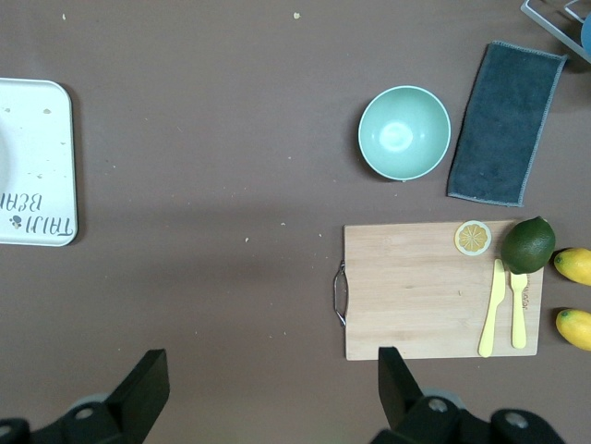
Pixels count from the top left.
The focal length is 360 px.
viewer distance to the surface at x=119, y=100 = 56.1 cm
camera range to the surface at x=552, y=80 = 53.6 cm
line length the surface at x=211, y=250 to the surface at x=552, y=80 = 59.4 cm
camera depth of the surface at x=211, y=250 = 59.8 cm
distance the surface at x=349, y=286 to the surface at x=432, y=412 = 49.6 cm
